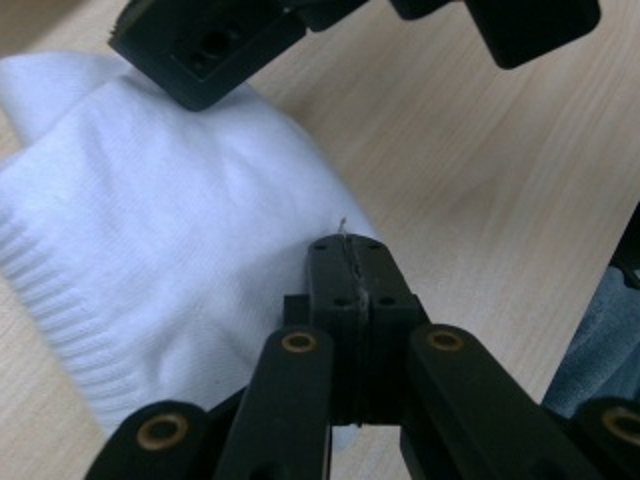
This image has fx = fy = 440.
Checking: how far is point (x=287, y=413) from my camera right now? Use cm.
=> Depth: 5.6 centimetres.
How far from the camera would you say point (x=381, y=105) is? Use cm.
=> Roughly 15.7 centimetres.
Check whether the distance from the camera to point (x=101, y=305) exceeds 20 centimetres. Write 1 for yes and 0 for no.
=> 0
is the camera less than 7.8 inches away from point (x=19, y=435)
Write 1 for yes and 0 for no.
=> 1
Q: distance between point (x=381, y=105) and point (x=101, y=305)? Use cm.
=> Around 11.8 centimetres, point to point.
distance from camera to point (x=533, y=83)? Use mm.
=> 183 millimetres or so.
